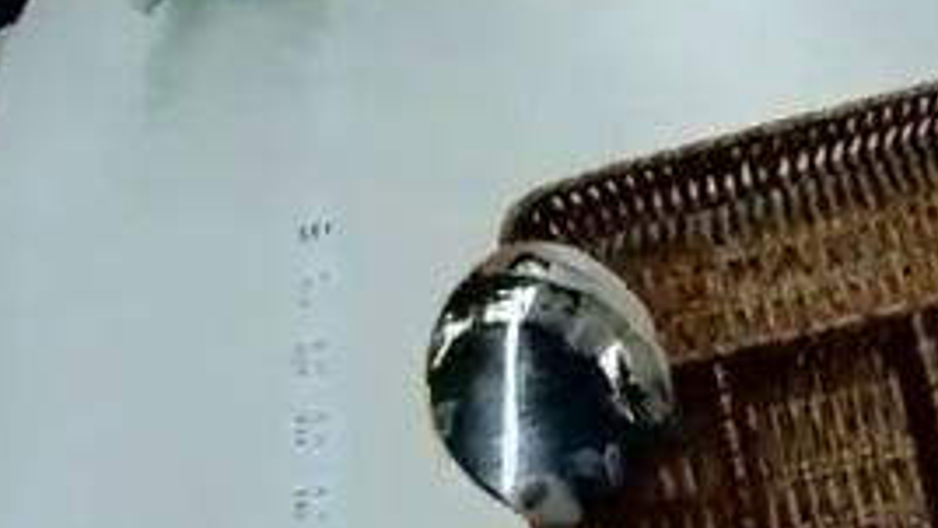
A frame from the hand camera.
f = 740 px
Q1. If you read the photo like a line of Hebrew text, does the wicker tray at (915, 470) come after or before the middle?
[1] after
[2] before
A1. [2]

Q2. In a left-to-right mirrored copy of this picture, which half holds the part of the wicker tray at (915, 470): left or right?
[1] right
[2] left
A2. [2]

